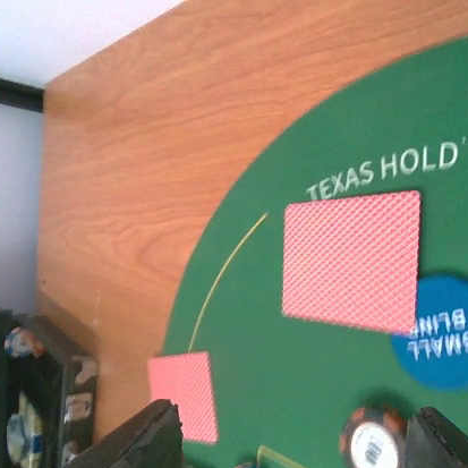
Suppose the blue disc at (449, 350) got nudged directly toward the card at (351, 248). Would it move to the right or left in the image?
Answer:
Left
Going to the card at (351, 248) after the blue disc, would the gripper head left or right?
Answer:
Left
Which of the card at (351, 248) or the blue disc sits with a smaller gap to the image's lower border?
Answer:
The blue disc
